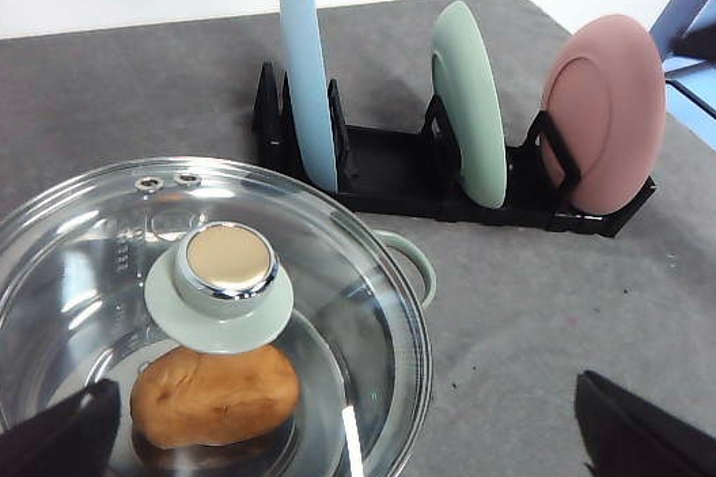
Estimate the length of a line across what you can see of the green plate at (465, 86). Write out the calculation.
Real size: about 18.6 cm
Opposite edges: (445, 9), (494, 207)
Size in pixels = sqrt((494 - 445)^2 + (207 - 9)^2) = 204 px
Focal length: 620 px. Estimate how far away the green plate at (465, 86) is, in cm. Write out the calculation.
Distance = focal length * real size / size in pixels = 620 * 18.6 / 204 = 56.5 cm
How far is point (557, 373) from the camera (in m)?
0.548
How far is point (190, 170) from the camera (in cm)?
37.5
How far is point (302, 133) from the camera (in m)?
0.497
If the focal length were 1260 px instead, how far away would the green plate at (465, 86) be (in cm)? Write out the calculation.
Distance = focal length * real size / size in pixels = 1260 * 18.6 / 204 = 114.9 cm
